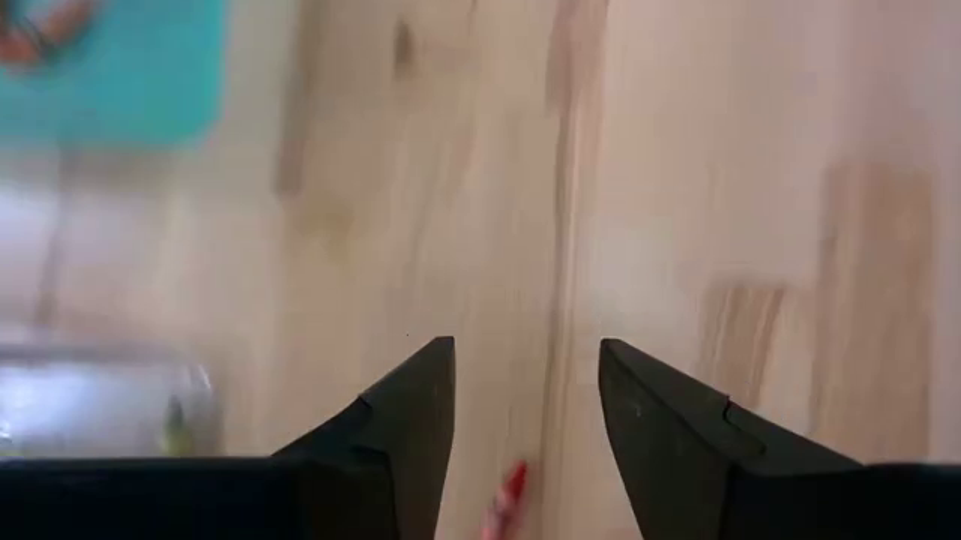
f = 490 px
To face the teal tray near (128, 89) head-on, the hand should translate 6.5 inches to the left and 2.4 inches up.
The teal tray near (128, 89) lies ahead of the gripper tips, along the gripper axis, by 4.9 inches.
